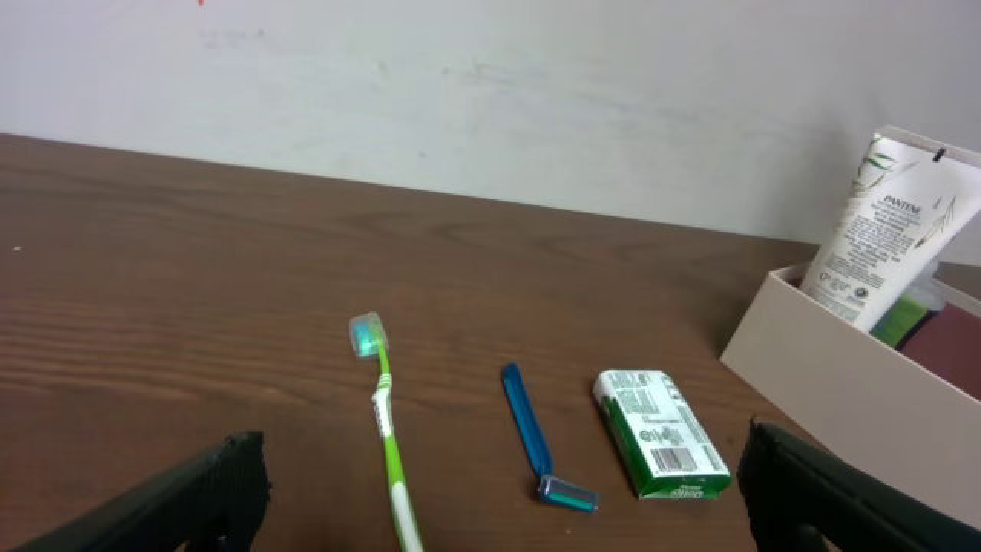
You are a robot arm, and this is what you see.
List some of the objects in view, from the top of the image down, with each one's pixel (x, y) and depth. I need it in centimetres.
- white Pantene tube: [911, 195]; 30.6 cm
- green toothbrush: [368, 338]; 34.5 cm
- white storage box: [880, 411]; 31.5 cm
- green and white box: [664, 450]; 29.4 cm
- blue razor: [552, 491]; 27.3 cm

